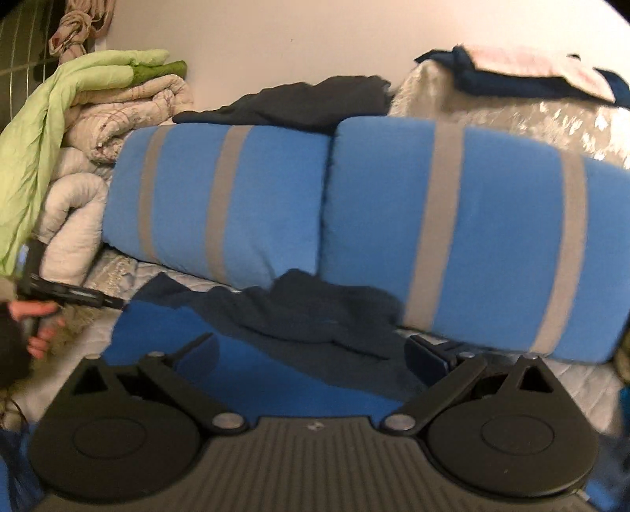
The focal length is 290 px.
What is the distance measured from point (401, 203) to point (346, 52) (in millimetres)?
503

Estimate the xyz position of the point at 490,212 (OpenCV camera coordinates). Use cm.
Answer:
(23.8, -7.5, 34.2)

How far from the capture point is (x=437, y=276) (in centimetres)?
38.9

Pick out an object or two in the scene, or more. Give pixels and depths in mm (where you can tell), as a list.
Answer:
- dark garment (307,102): 481 mm
- green blanket (77,87)
- shiny silver cover (512,114): 373 mm

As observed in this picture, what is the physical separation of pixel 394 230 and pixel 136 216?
541 mm

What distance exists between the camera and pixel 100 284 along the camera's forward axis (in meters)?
0.545

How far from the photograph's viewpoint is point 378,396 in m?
0.335

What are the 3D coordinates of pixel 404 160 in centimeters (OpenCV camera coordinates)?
(12.9, -15.3, 38.8)

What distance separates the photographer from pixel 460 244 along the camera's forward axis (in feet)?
1.206

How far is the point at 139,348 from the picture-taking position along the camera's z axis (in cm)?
33.5

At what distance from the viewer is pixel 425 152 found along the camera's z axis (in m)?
0.376

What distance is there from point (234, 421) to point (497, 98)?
550mm

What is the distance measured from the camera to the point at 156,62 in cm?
63.5

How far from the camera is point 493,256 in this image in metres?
0.348

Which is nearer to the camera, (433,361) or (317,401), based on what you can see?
(433,361)

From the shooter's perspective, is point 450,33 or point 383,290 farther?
point 450,33

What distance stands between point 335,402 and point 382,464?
31.8cm

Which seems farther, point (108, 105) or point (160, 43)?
point (160, 43)
